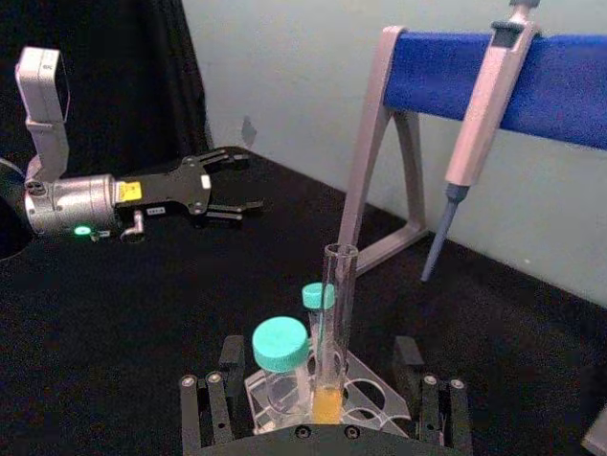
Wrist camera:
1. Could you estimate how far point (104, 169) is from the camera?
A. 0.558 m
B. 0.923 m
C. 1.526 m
B
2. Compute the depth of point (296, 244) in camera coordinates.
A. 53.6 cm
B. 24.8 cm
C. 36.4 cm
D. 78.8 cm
A
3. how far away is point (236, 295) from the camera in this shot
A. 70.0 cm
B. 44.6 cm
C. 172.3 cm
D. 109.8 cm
B
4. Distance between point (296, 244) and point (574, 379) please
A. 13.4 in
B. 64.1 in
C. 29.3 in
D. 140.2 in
A
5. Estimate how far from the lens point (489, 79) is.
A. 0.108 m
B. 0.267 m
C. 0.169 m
B
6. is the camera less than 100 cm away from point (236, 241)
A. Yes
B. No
A
